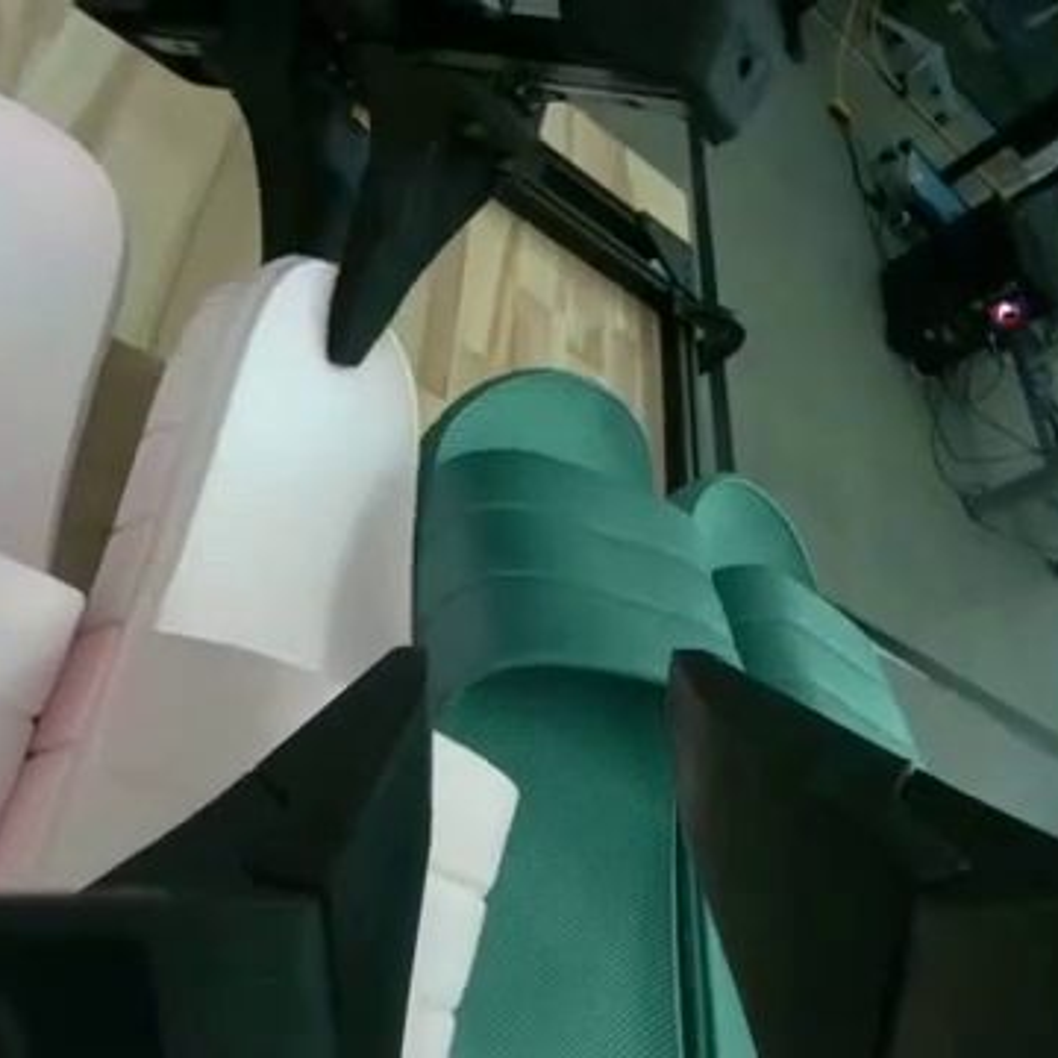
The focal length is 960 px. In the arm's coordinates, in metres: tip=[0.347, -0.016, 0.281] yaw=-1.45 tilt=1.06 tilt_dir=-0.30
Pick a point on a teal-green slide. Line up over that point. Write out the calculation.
Teal-green slide: at (562, 692)
Going straight down, the gripper lands at: (191, 868)
Offset right in the picture ≈ 0.106 m
Offset up in the picture ≈ 0.066 m
Picture right, in the arm's axes = (cos(yaw), sin(yaw)) = (cos(-1.45), sin(-1.45)) = (0.121, -0.993)
Picture up, in the arm's axes = (-sin(yaw), cos(yaw)) = (0.993, 0.121)
Move = offset right × picture right + offset up × picture up = 0.106 × (0.121, -0.993) + 0.066 × (0.993, 0.121) = (0.078, -0.097) m
Target = tip + move = (0.347, -0.016) + (0.078, -0.097) = (0.425, -0.113) m
Distance to move = √(0.078² + (-0.097)²) = 0.124 m
Lined up before moving (within 0.02 m)? 0.124 ≥ 0.02, so no
